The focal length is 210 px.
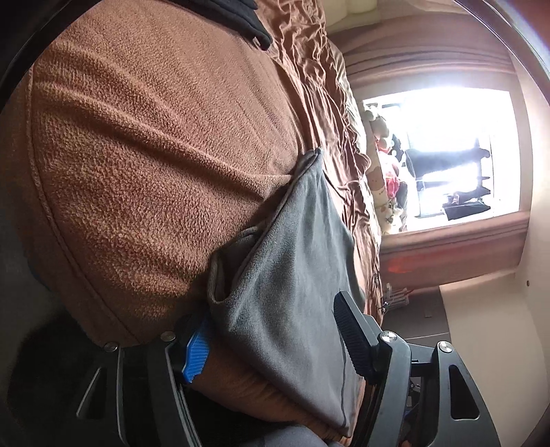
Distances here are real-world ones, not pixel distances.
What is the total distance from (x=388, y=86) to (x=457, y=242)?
1516mm

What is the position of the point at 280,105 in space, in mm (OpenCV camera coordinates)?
(6, -181, 250)

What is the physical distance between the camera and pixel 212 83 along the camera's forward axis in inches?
5.06

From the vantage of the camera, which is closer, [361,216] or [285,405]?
[285,405]

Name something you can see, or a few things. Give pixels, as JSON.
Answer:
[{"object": "bright window", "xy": [447, 117]}]

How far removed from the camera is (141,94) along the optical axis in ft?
0.220

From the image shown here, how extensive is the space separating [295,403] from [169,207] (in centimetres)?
18.2

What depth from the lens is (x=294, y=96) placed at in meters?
0.313

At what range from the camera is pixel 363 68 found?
1.152m

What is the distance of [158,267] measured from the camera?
3.07 inches

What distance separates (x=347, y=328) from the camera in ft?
0.301

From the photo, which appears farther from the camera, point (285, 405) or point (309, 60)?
point (309, 60)

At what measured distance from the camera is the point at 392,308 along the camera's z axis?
1877mm

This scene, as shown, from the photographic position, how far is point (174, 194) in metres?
0.087

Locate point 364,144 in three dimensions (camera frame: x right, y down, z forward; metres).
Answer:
(0.533, -0.553, 1.107)

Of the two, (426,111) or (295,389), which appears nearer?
(295,389)

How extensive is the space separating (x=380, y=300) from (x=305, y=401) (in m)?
0.908

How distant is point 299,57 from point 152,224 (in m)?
0.670
